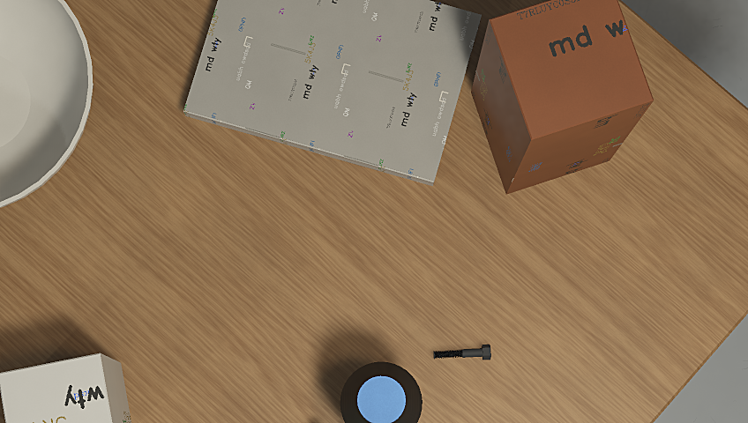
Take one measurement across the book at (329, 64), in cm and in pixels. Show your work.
Actual size ≈ 18.1 cm
Endpoints: (208, 30), (457, 100)
Size in pixels = √((457 - 208)² + (100 - 30)²) = 259 px
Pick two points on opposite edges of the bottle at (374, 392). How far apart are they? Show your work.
Actual size ≈ 5.0 cm
Endpoints: (341, 392), (420, 392)
Size in pixels = 420 - 341 = 79 px
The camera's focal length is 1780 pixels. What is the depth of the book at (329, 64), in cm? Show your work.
Distance = focal length · actual size / size in pixels = 1780 · 18.1 / 259 = 124.4 cm
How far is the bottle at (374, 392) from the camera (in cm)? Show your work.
Distance = focal length · actual size / size in pixels = 1780 · 5.0 / 79 = 112.7 cm
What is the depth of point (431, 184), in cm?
124.2
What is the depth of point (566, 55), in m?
1.054
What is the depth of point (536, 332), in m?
1.232
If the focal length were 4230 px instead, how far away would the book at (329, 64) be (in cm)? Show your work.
Distance = focal length · actual size / size in pixels = 4230 · 18.1 / 259 = 295.6 cm
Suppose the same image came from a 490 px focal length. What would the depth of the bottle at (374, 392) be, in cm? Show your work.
Distance = focal length · actual size / size in pixels = 490 · 5.0 / 79 = 31.0 cm
